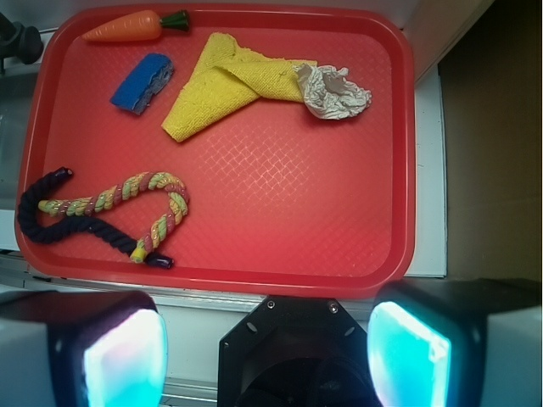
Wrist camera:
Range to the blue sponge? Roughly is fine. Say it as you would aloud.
two hundred eighty-seven millimetres

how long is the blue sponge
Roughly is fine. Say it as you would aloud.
seventy-four millimetres

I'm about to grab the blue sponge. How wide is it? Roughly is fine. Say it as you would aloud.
thirty-four millimetres

